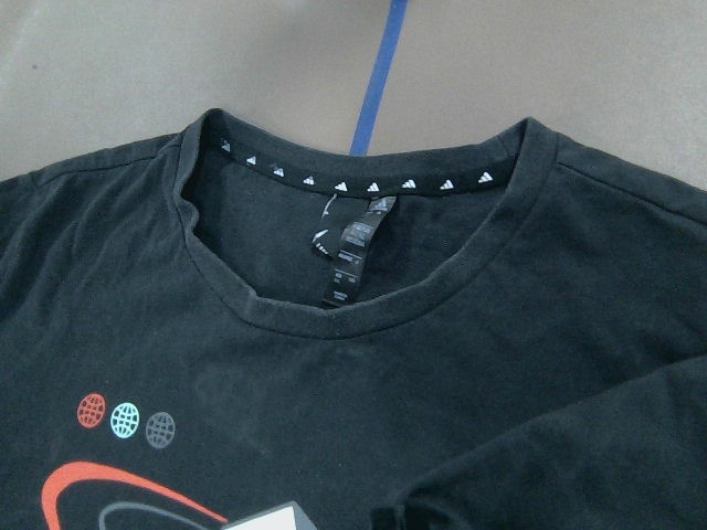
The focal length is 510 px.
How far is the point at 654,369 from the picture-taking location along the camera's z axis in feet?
0.684

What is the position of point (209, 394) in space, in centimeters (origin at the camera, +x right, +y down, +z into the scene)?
(-7.4, 6.7, 26.0)

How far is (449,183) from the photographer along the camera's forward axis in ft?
0.845

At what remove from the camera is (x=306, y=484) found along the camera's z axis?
9.21 inches

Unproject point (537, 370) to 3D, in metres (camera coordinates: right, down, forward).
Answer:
(0.079, 0.046, 0.221)

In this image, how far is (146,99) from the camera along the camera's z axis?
341 mm

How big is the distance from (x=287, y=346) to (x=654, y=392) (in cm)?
16.1

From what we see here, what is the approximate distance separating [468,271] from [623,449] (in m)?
0.095

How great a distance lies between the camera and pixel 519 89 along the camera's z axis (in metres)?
0.267

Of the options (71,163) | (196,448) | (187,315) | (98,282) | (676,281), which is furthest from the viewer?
(71,163)

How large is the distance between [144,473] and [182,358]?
0.059m

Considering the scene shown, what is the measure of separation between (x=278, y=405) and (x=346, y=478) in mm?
47

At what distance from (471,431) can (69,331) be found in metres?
0.231

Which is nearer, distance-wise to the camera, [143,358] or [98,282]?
[143,358]

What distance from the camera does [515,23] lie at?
279mm

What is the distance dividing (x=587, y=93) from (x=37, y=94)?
37.2 cm

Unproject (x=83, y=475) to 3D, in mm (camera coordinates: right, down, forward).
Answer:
(-142, 111, 267)

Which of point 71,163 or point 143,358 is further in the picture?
point 71,163

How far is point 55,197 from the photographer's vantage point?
1.063 feet

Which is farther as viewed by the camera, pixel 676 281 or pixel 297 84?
pixel 297 84

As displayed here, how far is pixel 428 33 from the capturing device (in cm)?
29.3

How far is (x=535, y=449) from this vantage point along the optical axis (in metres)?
0.198

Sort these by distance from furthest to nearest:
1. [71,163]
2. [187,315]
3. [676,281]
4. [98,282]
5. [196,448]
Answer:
[71,163]
[98,282]
[187,315]
[196,448]
[676,281]
